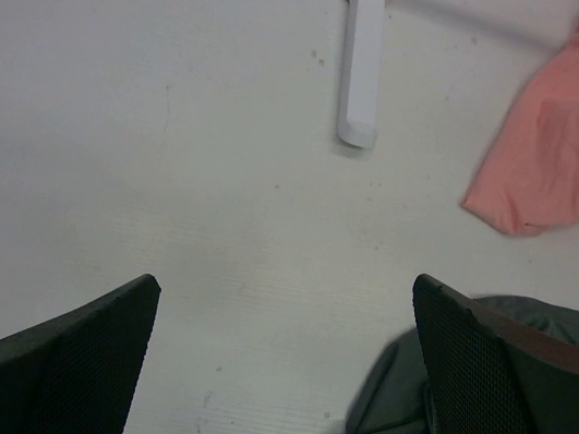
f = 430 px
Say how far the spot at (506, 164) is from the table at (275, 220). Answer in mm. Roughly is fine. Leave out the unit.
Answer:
241
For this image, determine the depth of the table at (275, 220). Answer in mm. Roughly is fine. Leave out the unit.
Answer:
358
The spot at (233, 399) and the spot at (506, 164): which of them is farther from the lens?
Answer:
spot at (506, 164)
